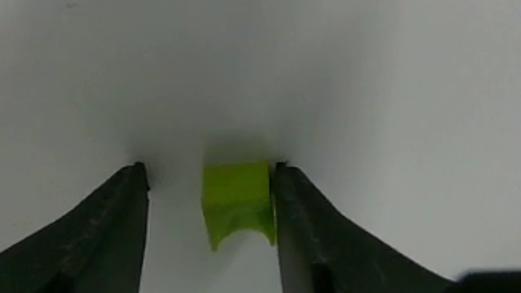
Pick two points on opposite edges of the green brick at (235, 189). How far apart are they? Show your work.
Real span ≈ 1.6 cm
Endpoints: (234, 164), (239, 230)
Span in the image = sqrt((239 - 234)^2 + (230 - 164)^2) = 66 px
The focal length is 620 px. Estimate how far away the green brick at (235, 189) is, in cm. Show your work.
Depth = focal length * real span / span in the image = 620 * 1.6 / 66 = 15.0 cm
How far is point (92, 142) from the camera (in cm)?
14.4
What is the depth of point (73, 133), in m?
0.142
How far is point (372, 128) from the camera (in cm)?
14.1
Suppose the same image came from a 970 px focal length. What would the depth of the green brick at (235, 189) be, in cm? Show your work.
Depth = focal length * real span / span in the image = 970 * 1.6 / 66 = 23.5 cm
